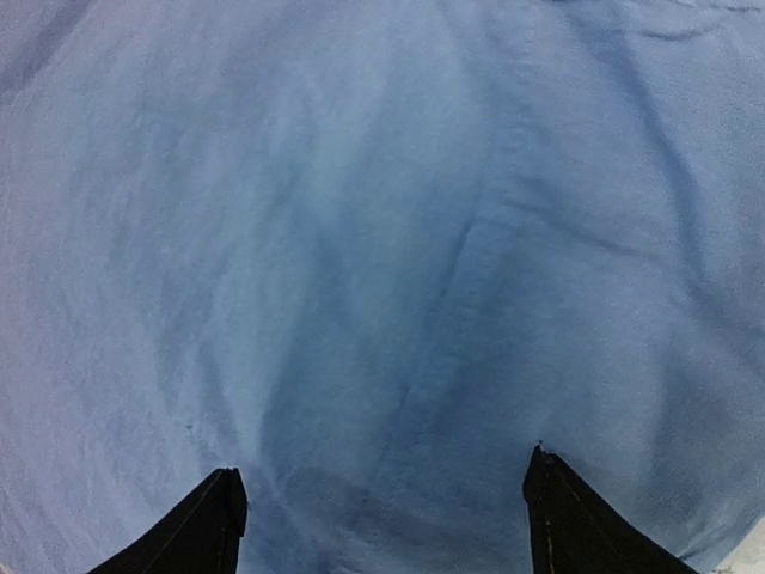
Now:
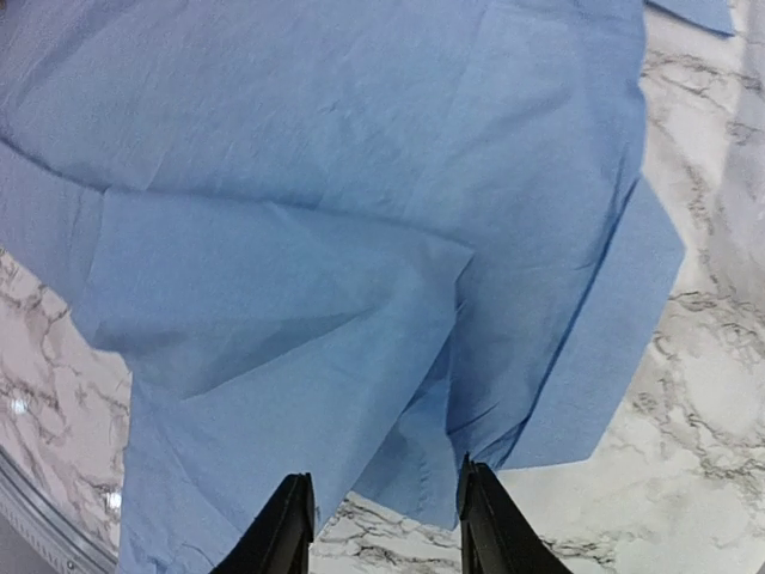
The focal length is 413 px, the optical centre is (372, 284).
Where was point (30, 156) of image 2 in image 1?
out of view
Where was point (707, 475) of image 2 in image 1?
out of view
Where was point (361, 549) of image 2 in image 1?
out of view
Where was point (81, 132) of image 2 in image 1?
out of view
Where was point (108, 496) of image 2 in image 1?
out of view
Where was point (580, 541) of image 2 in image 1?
out of view
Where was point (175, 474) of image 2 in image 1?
out of view
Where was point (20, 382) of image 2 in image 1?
out of view
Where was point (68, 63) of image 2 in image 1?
out of view
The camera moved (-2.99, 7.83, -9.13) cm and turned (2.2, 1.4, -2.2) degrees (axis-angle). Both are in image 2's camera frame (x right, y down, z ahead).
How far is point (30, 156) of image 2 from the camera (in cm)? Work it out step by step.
In image 1: out of view, so can't triangulate
Depth ≈ 26.0 cm
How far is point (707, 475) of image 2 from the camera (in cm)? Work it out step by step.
In image 1: out of view, so can't triangulate
Depth ≈ 17.4 cm
